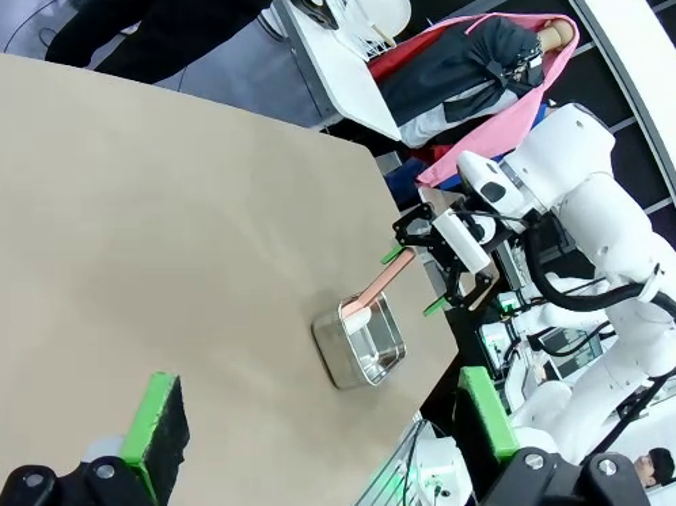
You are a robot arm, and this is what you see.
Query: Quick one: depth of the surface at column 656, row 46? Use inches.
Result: approx. 143.5 in
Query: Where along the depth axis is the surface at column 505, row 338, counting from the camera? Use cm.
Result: approx. 215.2 cm
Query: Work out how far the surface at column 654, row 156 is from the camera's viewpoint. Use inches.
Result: approx. 153.5 in
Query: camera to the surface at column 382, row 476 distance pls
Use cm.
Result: approx. 95.7 cm
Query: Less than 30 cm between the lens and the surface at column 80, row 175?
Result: no
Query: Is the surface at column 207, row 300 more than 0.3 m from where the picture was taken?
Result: yes
